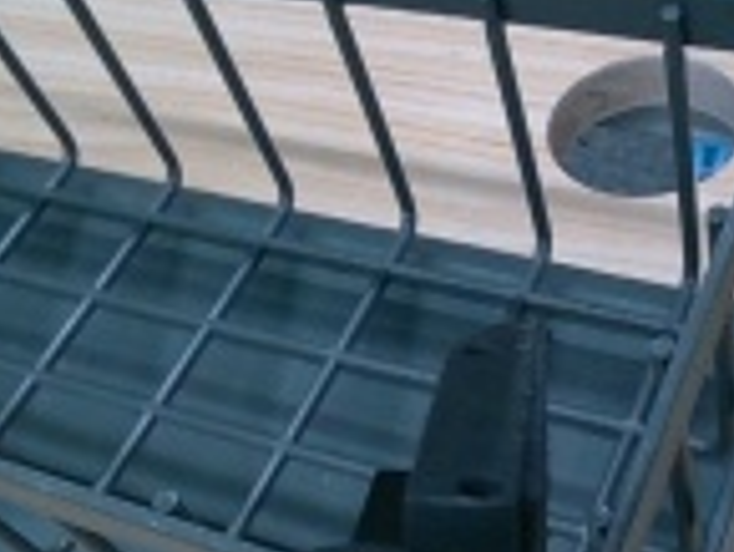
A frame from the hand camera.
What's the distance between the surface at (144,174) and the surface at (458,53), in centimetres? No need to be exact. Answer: 9 centimetres.
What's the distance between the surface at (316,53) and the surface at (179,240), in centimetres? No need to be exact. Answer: 9 centimetres.
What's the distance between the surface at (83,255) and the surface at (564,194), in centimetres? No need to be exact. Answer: 11 centimetres.
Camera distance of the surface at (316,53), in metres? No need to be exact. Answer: 0.32 metres.
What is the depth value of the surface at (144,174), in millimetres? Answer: 312 millimetres.
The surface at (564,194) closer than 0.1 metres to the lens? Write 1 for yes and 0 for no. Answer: 0
